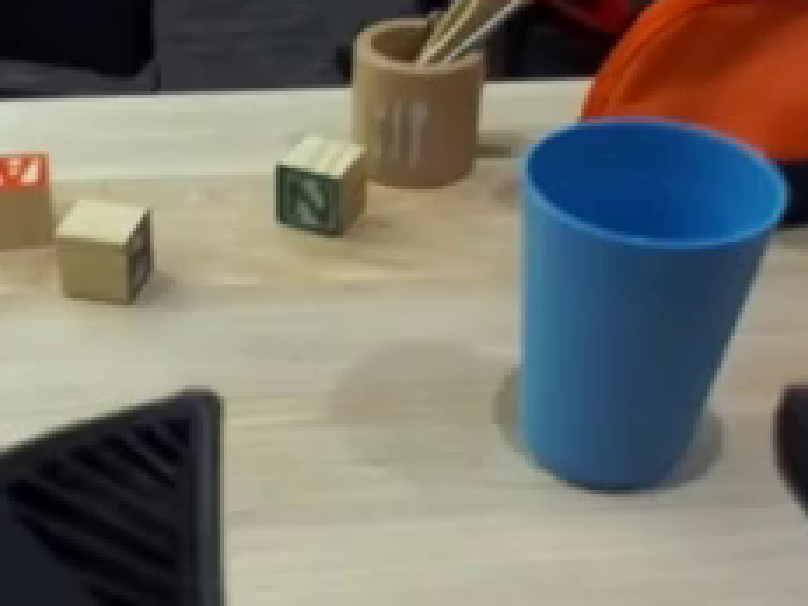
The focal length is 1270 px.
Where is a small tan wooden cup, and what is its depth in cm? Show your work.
Pixel: (414, 124)
Edge pixels: (410, 187), (422, 19)
Apparent span = √((422 − 410)² + (187 − 19)²) = 168 px
Actual span ≈ 8.1 cm
Depth = focal length × actual span ÷ apparent span = 1270 × 8.1 ÷ 168 = 61.2 cm
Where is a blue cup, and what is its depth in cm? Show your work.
Pixel: (655, 194)
Edge pixels: (654, 120), (654, 481)
Apparent span = 481 − 120 = 361 px
Actual span ≈ 11.6 cm
Depth = focal length × actual span ÷ apparent span = 1270 × 11.6 ÷ 361 = 40.8 cm
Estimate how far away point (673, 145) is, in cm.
40.9
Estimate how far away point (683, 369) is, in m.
0.384
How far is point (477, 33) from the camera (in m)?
0.561
